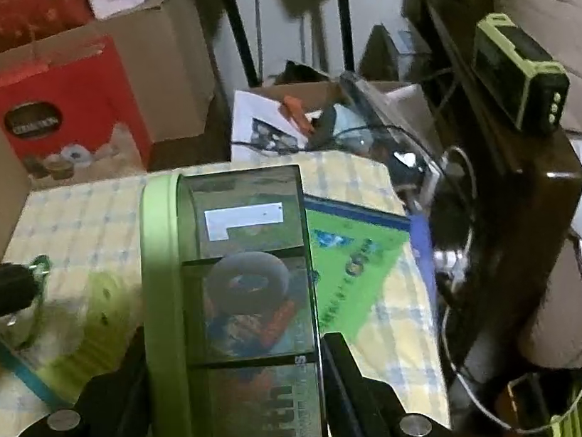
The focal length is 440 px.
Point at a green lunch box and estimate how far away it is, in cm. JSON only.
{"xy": [240, 428], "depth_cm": 9.1}
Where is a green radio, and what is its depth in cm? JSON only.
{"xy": [528, 85], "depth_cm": 36.7}
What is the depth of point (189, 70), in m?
0.747
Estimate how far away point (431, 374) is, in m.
0.250
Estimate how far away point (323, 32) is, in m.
1.020
